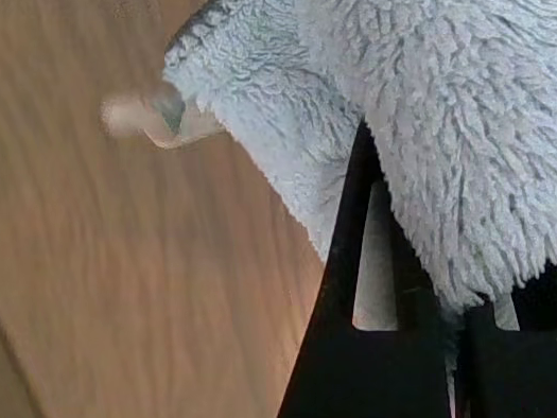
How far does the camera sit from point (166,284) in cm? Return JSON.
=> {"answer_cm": 30.8}
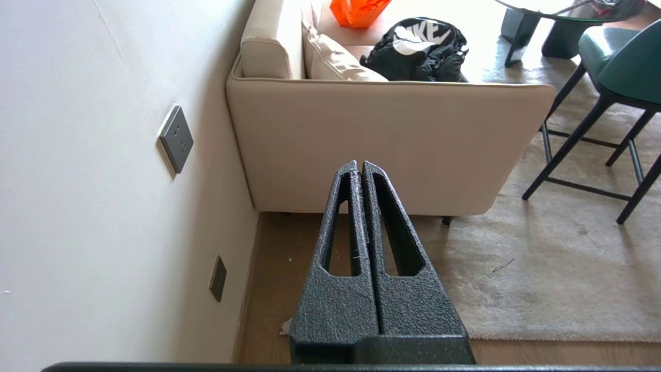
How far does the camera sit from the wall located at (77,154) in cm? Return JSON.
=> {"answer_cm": 34.7}
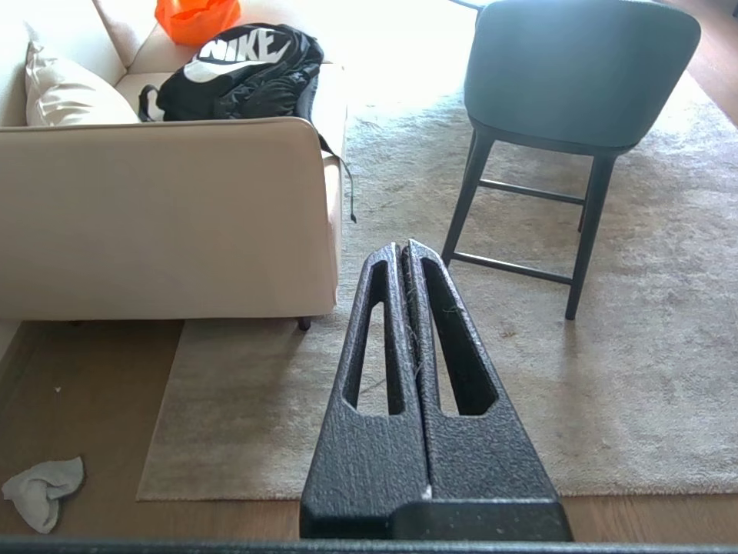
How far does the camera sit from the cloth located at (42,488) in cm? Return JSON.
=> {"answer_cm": 103.3}
